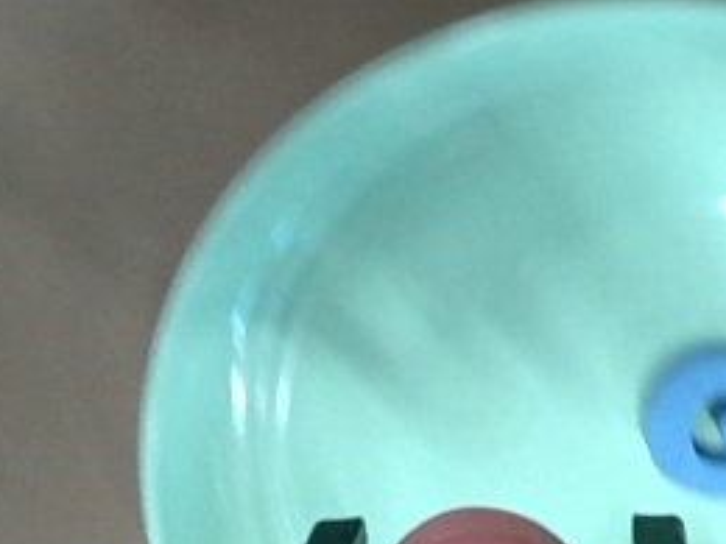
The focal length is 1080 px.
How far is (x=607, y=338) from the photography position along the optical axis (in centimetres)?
21.4

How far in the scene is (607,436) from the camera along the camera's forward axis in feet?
0.723

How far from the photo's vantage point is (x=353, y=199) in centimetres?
21.0

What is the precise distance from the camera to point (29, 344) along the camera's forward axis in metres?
0.252

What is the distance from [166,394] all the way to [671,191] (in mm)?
105

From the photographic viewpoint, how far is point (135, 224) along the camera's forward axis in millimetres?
237

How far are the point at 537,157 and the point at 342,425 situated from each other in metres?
0.070

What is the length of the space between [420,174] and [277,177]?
0.028 m

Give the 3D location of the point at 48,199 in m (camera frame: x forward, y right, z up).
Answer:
(0.240, -0.064, 0.016)

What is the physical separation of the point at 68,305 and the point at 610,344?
0.116 m

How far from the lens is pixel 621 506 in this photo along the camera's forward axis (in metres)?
0.224

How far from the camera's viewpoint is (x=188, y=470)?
0.230 metres

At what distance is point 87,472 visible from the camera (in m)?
0.258

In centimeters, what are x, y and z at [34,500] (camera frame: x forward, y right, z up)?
(26.3, -7.1, -5.0)

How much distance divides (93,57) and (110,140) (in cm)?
1.7

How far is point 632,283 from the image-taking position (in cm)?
20.9

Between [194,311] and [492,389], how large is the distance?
61 millimetres

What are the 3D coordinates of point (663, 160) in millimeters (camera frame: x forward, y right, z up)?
(200, 57, 21)
